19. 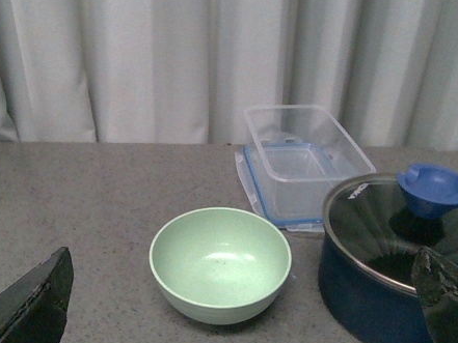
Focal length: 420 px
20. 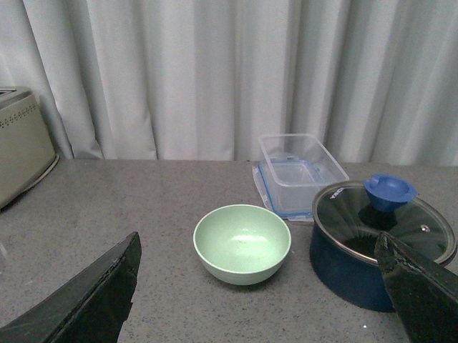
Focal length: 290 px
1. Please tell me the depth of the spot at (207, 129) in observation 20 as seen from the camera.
Around 0.654 m.
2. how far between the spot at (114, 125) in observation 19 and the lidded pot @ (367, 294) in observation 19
Around 0.474 m.
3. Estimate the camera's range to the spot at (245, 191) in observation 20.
Around 0.585 m.
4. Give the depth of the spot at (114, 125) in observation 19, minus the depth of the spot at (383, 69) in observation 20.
0.088 m.
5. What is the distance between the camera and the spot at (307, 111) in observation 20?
Around 0.649 m.
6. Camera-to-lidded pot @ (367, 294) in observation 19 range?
Around 0.356 m.
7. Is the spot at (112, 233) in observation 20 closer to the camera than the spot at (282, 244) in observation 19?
Nope.
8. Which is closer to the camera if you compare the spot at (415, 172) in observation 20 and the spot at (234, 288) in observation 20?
The spot at (234, 288) in observation 20.
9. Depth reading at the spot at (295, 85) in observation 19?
Around 0.677 m.
